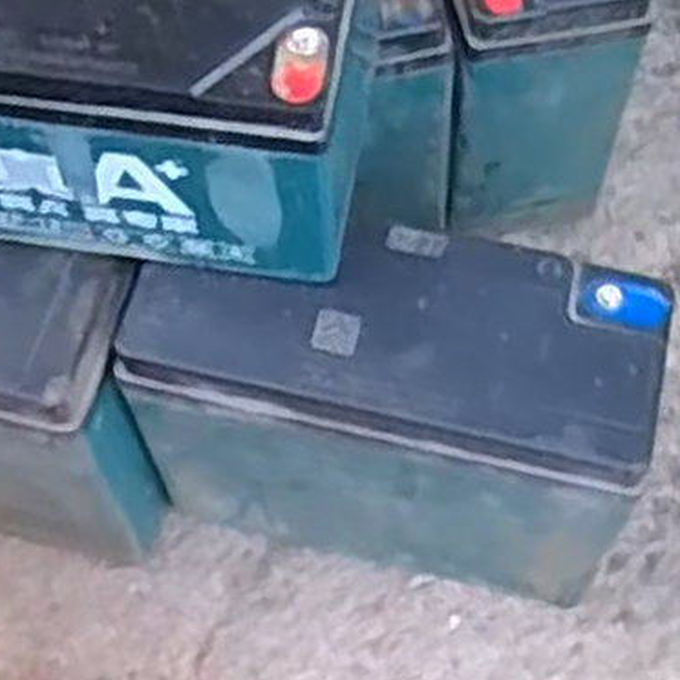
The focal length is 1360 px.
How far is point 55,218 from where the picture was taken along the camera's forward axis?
1.432 feet

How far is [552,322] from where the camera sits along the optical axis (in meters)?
0.443

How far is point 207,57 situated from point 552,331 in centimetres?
14.8

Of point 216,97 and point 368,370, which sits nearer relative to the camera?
point 216,97

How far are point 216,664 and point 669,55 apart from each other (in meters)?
0.381

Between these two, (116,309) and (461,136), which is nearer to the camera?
(116,309)

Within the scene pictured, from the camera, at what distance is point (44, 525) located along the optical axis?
557mm

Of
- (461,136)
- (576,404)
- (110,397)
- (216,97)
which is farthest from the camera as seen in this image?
(461,136)

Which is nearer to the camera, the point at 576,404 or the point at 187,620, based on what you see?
the point at 576,404

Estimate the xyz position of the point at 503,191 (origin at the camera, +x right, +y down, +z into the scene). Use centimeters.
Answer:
(7.4, -6.8, 61.3)

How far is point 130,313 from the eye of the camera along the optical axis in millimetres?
449

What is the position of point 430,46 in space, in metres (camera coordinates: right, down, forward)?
(0.034, -0.111, 0.508)

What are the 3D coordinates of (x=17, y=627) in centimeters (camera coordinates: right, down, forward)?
(-13.4, 12.0, 58.0)

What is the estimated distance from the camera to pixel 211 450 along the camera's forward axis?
49.9cm

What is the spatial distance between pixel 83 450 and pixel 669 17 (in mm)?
411

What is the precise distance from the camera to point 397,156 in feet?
1.837

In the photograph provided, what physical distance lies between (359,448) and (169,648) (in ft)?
0.550

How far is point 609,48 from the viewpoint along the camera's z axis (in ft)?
1.731

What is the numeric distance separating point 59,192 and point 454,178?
22.5 centimetres

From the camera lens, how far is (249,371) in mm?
440

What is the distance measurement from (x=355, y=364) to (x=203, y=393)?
0.052 m

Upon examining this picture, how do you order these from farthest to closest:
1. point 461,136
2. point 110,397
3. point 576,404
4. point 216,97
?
point 461,136 → point 110,397 → point 576,404 → point 216,97

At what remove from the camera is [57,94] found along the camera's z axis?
0.376 metres
